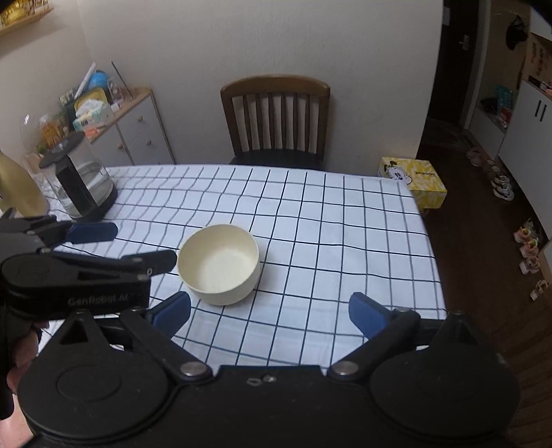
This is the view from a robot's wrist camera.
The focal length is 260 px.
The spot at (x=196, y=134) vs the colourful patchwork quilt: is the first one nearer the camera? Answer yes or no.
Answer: Not found.
What's the range from the camera to the spot at (x=355, y=247), in cm? No need to be exact.
Answer: 40 centimeters.
Point to the yellow tissue box, then give the depth in cm.
Answer: (x=412, y=179), 102 centimeters
